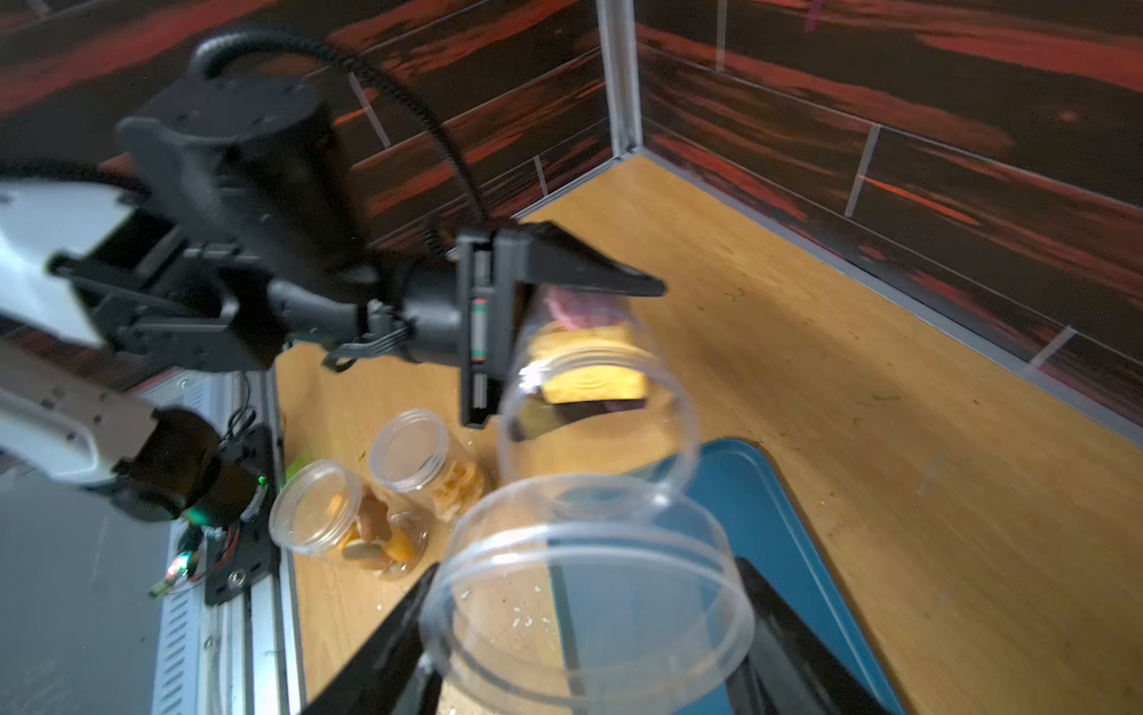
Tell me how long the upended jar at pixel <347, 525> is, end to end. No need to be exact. 0.14m
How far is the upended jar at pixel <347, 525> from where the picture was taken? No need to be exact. 0.32m
